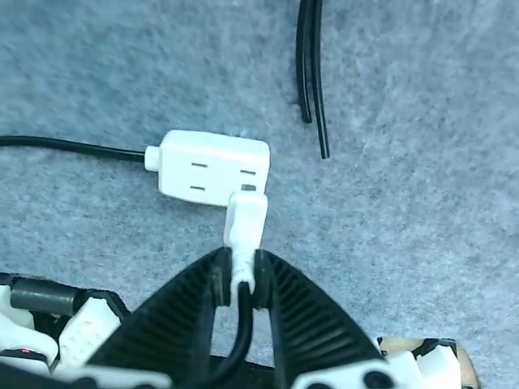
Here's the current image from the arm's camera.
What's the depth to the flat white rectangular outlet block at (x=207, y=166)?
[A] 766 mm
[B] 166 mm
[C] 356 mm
[B] 166 mm
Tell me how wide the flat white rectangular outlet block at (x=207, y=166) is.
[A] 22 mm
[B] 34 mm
[B] 34 mm
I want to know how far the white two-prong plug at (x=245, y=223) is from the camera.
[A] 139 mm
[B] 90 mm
[A] 139 mm
